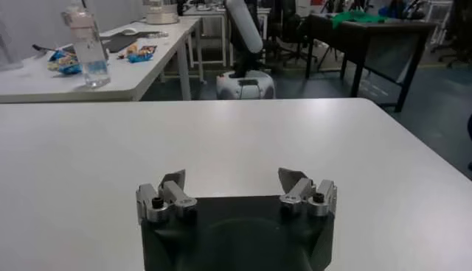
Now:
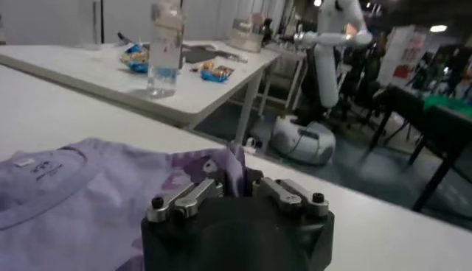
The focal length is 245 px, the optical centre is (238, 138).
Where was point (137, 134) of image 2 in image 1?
[95, 114]
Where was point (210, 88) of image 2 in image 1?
[140, 67]
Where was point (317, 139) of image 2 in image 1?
[257, 84]
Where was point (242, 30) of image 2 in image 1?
[153, 5]
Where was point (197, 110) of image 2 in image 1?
[134, 86]
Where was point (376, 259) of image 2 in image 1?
[264, 126]
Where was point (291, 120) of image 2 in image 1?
[230, 75]
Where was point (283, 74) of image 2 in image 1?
[212, 34]
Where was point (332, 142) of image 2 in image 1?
[270, 82]
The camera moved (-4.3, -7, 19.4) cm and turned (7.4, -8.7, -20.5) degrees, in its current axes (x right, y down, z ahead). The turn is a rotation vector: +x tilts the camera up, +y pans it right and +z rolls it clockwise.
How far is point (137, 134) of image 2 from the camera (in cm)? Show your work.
In image 1: (95, 114)
Lens distortion: small
Corrected for the turn = (95, 114) rotated by (-7.4, 8.7, 20.5) degrees = (152, 107)
Disparity in y = 107 - 134 = -27 px
Pixels from centre = 107 - 138 = -31 px
Depth = (focal length * move down - pixels from centre * move ahead) / disparity = (245 * (-7) - (-31) * 19.4) / (-27) = (-1715 - (-601.4)) / (-27) = -1113.6 / (-27) = 41.2 cm
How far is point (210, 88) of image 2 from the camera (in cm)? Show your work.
In image 1: (140, 67)
Lens distortion: small
Corrected for the turn = (140, 67) rotated by (-7.4, 8.7, 20.5) degrees = (206, 81)
Disparity in y = 81 - 88 = -7 px, too small to triangulate
Depth by eye ≈ 74.9 cm
